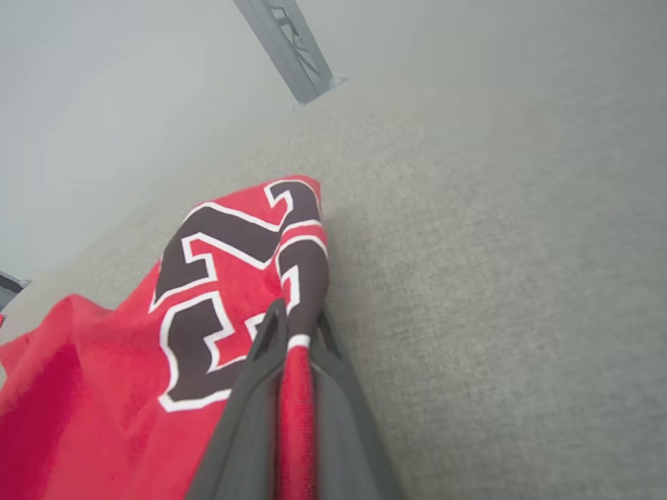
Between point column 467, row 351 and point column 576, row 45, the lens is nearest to point column 467, row 351.
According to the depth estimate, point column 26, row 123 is 22.5 inches from the camera.
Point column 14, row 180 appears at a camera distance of 25.9 inches.
